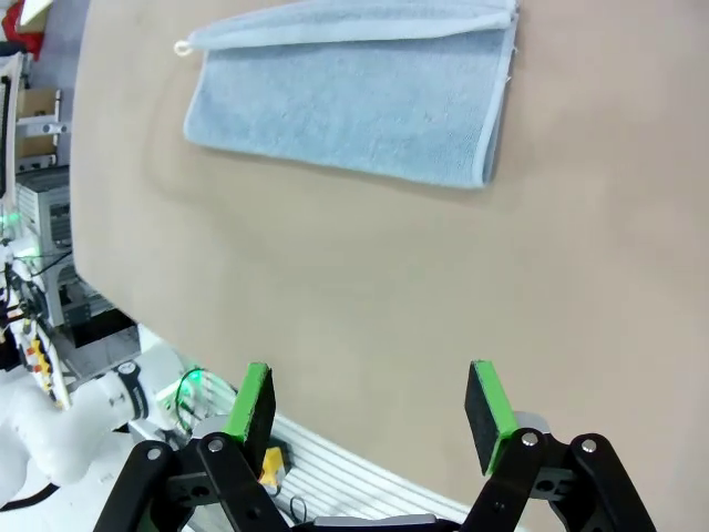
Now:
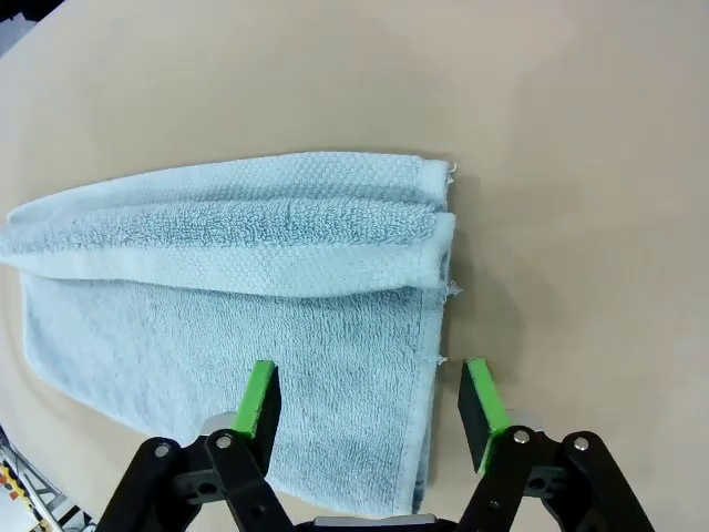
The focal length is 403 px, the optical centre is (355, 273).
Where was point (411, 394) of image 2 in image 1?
[490, 98]
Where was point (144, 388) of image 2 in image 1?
[307, 119]
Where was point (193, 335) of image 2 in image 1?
[364, 75]
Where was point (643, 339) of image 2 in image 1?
[610, 86]
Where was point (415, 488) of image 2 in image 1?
[486, 158]
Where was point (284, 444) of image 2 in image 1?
[407, 138]
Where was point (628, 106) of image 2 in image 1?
out of view
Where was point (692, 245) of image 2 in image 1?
[631, 46]
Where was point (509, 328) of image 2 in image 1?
[541, 71]
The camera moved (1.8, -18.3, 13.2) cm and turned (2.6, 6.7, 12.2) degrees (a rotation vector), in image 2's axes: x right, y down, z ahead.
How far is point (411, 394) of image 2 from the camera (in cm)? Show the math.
Same point in image 1: (490, 98)
Lens distortion: too large to triangulate
Estimated depth ≈ 15.5 cm
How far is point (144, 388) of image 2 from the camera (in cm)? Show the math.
Same point in image 1: (307, 119)
Lens distortion: too large to triangulate
Estimated depth ≈ 22.2 cm
